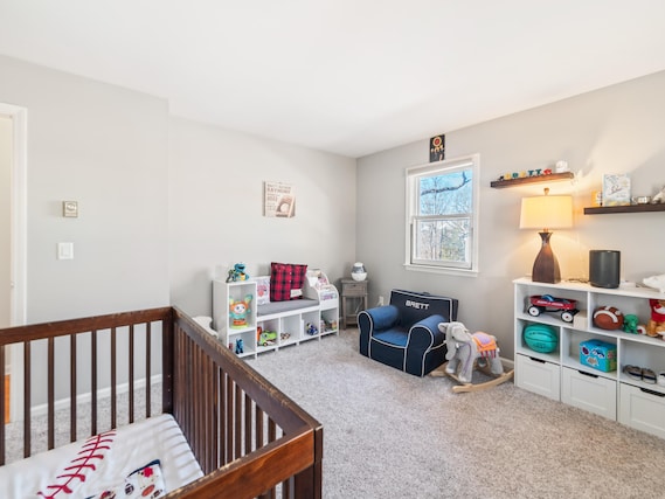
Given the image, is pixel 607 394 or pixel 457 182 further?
pixel 457 182

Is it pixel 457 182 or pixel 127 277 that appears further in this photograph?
pixel 457 182

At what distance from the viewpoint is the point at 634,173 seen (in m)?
2.17

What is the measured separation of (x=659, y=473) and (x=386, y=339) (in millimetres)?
1879

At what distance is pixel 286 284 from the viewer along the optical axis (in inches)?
143

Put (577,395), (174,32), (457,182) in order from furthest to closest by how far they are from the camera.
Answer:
(457,182), (577,395), (174,32)

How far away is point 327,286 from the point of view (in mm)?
3809

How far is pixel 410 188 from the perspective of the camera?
12.4ft

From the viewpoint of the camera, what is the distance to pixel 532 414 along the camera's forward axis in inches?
83.4

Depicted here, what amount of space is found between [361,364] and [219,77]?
2.69m

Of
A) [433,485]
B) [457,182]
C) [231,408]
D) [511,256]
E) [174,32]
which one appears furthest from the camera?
[457,182]

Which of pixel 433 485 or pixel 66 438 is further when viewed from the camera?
pixel 66 438

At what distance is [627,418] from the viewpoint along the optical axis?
1.97 metres

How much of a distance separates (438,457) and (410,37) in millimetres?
2391

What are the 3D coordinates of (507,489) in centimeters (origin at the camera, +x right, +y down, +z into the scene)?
(86, 117, 150)

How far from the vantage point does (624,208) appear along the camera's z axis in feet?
6.87

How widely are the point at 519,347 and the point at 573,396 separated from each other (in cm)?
46

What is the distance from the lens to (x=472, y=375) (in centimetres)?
272

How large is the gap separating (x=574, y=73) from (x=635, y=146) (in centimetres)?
70

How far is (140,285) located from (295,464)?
2.37 meters

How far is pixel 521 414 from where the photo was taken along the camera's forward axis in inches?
83.6

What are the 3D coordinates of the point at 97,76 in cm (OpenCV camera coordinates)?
(-169, -125, 235)

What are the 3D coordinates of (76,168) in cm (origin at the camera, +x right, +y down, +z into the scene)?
(-184, -58, 235)
